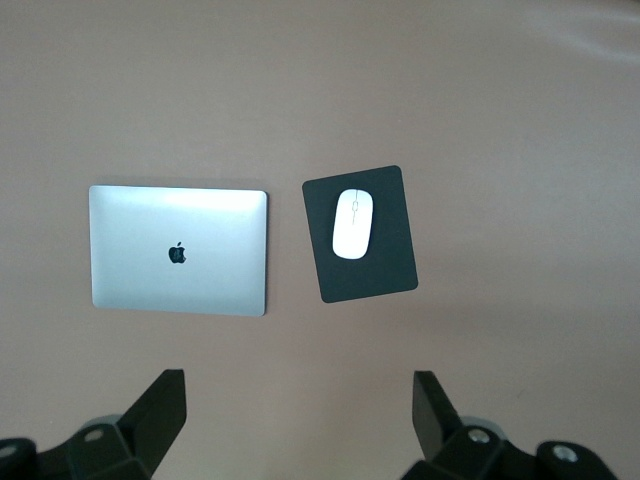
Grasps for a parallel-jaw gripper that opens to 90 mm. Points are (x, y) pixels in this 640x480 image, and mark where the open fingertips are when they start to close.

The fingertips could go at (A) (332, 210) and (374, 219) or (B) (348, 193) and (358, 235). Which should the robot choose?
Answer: A

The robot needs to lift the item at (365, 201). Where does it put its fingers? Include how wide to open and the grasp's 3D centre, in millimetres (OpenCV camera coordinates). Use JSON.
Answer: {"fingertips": [[329, 221], [375, 227]], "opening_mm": 77, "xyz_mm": [48, -33, 636]}

